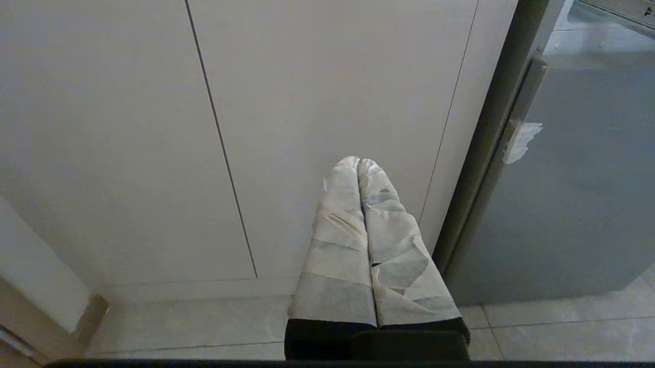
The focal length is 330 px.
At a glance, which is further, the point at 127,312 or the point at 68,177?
the point at 127,312

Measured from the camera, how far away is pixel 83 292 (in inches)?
40.16

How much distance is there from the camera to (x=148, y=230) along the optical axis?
2.878 feet

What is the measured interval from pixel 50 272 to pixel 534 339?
4.773 ft

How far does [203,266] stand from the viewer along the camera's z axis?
100.7 centimetres

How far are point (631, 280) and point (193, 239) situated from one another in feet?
4.560

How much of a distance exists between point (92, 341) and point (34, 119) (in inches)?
30.12

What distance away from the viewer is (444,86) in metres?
0.646

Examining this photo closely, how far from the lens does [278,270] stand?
1.046 meters

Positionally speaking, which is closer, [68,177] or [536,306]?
[68,177]

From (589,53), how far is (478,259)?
558 mm

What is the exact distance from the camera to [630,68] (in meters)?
0.574

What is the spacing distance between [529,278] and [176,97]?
110.3 cm

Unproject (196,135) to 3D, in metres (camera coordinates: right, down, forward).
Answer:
(-0.270, -0.107, 0.683)

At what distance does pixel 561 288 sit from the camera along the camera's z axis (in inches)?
42.81

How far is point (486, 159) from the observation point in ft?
2.444

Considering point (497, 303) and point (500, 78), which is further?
point (497, 303)

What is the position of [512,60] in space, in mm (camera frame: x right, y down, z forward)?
(354, -242, 632)

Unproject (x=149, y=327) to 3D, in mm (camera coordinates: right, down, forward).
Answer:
(-582, 460, 1079)

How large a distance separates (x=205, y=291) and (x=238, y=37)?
0.851 metres

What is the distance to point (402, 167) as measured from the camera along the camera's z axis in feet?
2.565
